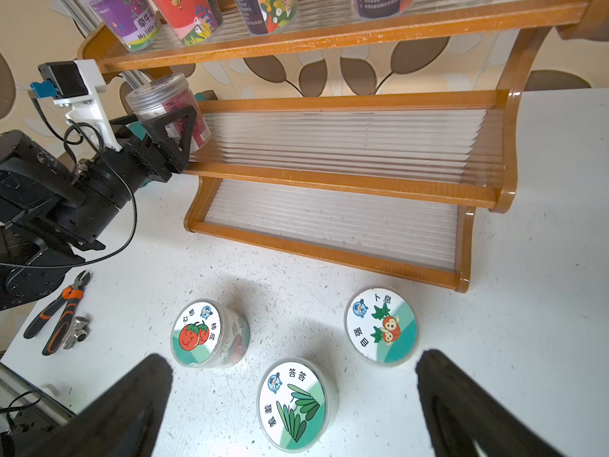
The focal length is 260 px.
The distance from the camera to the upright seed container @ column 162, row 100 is 12.8 in.
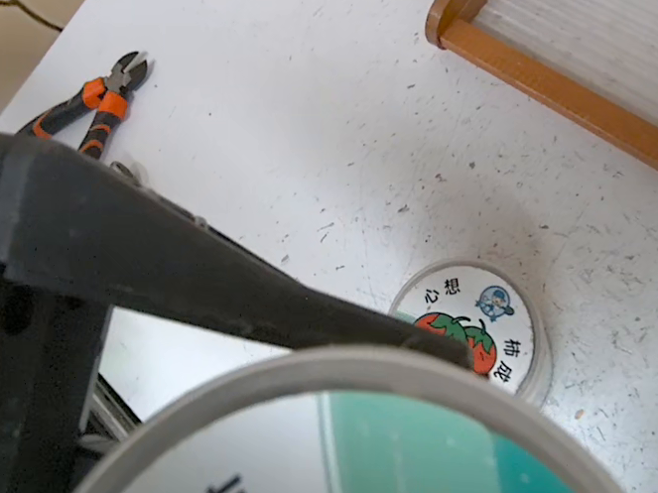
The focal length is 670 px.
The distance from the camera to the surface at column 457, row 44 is 18.3 in.
